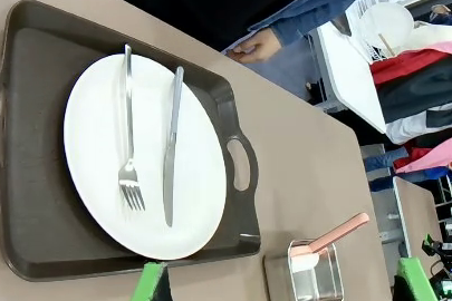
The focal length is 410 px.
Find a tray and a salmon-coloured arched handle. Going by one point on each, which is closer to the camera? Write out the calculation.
Tray: pixel (53, 241), depth ≈ 34.0 cm
Salmon-coloured arched handle: pixel (358, 220), depth ≈ 62.1 cm
Compare the depths: 34.0 < 62.1
Closer: tray
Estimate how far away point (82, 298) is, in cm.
34.9
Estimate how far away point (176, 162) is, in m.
0.514
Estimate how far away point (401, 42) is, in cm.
173.1
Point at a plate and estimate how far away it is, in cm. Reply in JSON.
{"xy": [95, 116], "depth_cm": 41.5}
